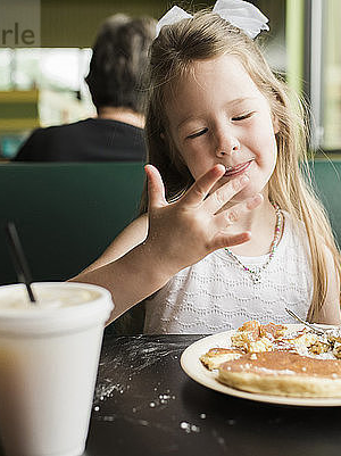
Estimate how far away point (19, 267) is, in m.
0.500
